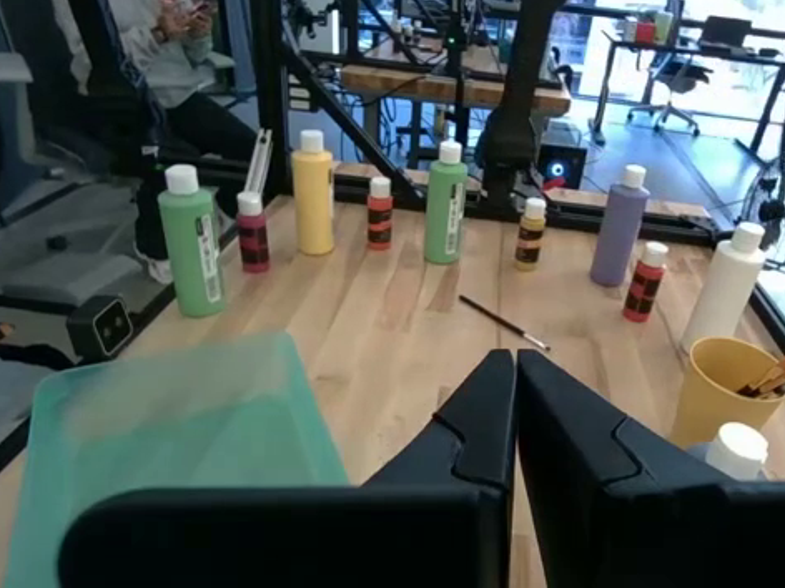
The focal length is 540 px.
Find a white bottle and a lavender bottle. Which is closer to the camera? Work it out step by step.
White bottle: at (727, 286), depth ≈ 57.3 cm
Lavender bottle: at (622, 233), depth ≈ 70.5 cm
Compare the depths: 57.3 < 70.5
Closer: white bottle
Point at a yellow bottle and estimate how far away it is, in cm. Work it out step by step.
Position in the image: (313, 195)
Edges: (310, 130), (315, 254)
Size in the image = √((315 - 310)² + (254 - 130)²) = 124 px
True size ≈ 16.2 cm
Depth = focal length × true size / size in the image = 540 × 16.2 / 124 = 70.5 cm
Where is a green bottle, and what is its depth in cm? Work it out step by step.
Position in the image: (188, 240)
Edges: (179, 164), (207, 314)
Size in the image = √((207 - 179)² + (314 - 164)²) = 153 px
True size ≈ 16.3 cm
Depth = focal length × true size / size in the image = 540 × 16.3 / 153 = 57.5 cm
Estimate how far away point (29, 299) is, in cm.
181.1
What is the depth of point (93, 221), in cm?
233.7
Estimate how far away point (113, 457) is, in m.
0.427
